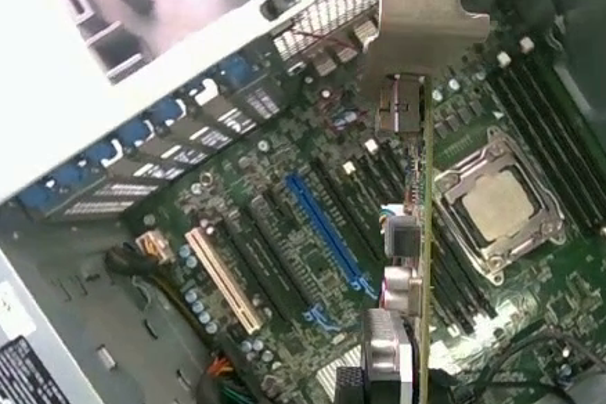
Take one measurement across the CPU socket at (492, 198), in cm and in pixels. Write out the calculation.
Physical span ≈ 8.3 cm
Edges: (465, 159), (528, 251)
Apparent span = √((528 − 465)² + (251 − 159)²) = 112 px
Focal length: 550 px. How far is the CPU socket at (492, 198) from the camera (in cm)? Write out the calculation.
Depth = focal length × physical span ÷ apparent span = 550 × 8.3 ÷ 112 = 40.8 cm
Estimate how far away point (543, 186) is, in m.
0.402
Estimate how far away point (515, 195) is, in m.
0.397
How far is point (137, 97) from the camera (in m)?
0.248
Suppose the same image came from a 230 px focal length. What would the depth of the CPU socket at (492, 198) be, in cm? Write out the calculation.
Depth = focal length × physical span ÷ apparent span = 230 × 8.3 ÷ 112 = 17.0 cm
